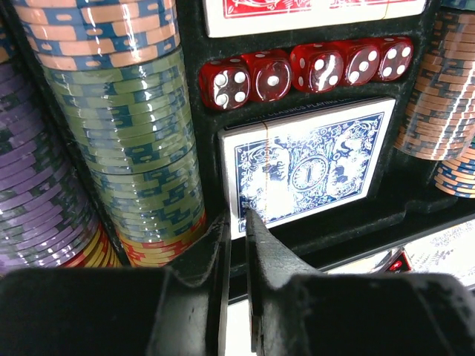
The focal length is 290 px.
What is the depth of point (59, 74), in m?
0.073
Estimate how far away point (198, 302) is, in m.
0.050
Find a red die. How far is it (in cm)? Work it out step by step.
Position in the image: (225, 83)
Edge pixels: (220, 60), (229, 109)
Size in pixels = sqrt((229 - 220)^2 + (109 - 60)^2) = 50 px
True size: about 1.8 cm
Depth = focal length * true size / size in pixels = 290 * 1.8 / 50 = 10.4 cm
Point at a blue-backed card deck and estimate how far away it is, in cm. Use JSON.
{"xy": [302, 162], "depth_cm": 14.3}
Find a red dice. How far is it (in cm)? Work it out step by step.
Position in the image: (317, 63)
Edge pixels: (315, 43), (320, 92)
Size in pixels = sqrt((320 - 315)^2 + (92 - 43)^2) = 49 px
True size: about 1.9 cm
Depth = focal length * true size / size in pixels = 290 * 1.9 / 49 = 11.2 cm
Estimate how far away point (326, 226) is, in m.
0.171
